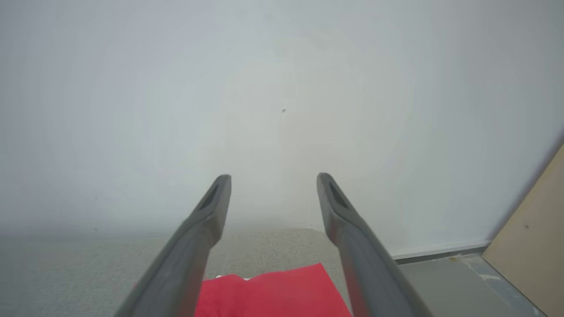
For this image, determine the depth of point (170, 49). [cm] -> 35.2 cm
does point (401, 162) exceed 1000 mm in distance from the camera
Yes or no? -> no
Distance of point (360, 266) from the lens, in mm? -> 66 mm
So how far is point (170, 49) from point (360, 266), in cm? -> 42.4 cm
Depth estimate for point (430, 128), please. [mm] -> 523 mm
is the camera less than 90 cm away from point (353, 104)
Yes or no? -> yes
